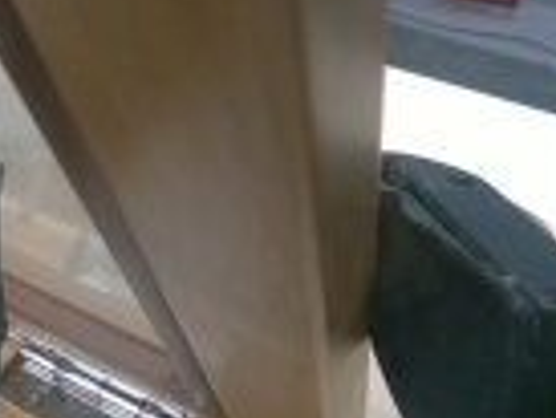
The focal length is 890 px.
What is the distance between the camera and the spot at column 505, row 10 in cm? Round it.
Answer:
163 cm
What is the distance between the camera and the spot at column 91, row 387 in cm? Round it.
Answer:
17 cm
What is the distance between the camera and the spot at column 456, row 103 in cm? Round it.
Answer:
38 cm
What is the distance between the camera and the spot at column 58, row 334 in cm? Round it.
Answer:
17 cm
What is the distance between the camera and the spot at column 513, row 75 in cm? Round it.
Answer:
150 cm
